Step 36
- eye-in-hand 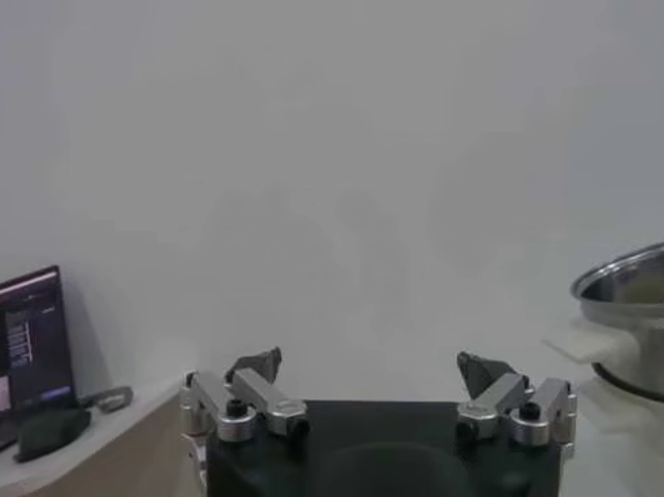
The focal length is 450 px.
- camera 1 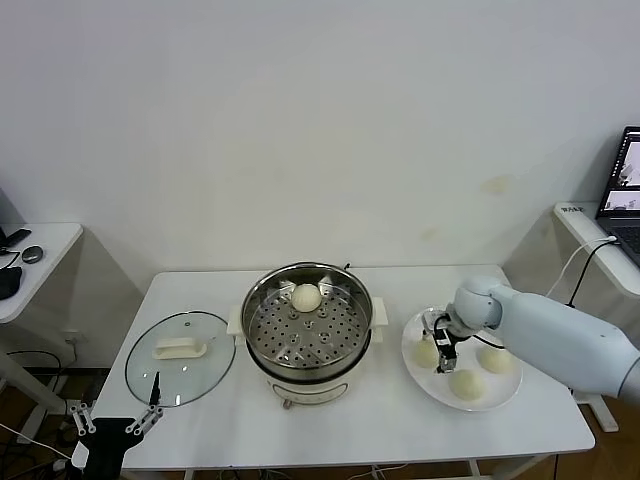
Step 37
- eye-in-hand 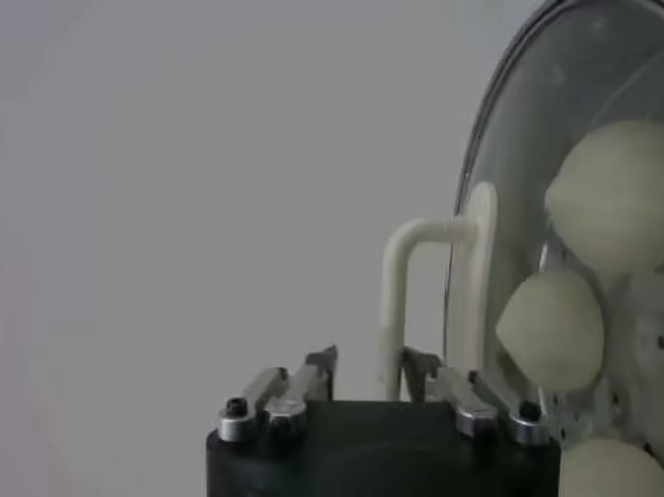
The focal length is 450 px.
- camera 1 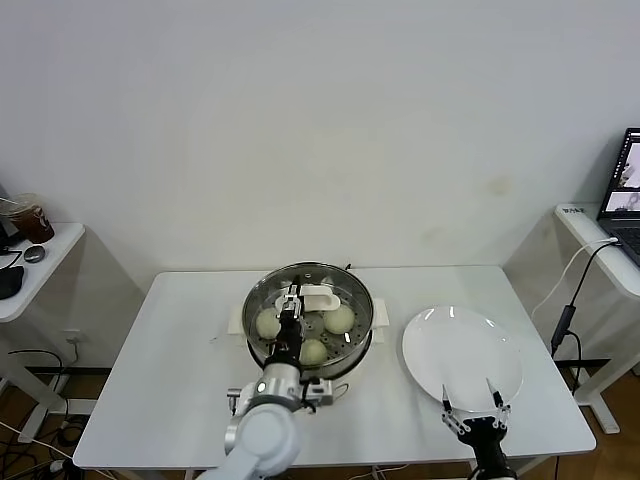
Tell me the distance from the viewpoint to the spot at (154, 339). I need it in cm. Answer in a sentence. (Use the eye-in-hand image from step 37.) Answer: Seen from the camera, the spot at (154, 339) lies at a depth of 54.9 centimeters.
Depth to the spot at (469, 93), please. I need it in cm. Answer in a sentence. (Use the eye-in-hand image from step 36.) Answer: The spot at (469, 93) appears at a camera distance of 68.5 centimeters.
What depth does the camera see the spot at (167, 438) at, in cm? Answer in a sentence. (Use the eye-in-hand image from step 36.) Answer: The spot at (167, 438) sits 80.4 centimeters from the camera.
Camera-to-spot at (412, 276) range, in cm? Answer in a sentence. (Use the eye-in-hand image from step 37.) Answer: The distance between the lens and the spot at (412, 276) is 54.8 centimeters.
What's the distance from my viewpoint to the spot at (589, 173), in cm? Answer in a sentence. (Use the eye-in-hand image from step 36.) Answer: Looking through the camera, the spot at (589, 173) is about 66.4 centimeters away.
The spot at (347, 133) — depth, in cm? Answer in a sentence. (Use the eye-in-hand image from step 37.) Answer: From where the picture was taken, the spot at (347, 133) is about 54.7 centimeters away.
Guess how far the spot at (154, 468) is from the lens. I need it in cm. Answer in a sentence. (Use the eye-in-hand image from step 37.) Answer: Along the camera's viewing axis, the spot at (154, 468) is 54.4 centimeters out.
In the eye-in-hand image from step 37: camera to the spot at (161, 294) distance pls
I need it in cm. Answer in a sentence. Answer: The z-distance from the camera to the spot at (161, 294) is 55.0 centimeters.
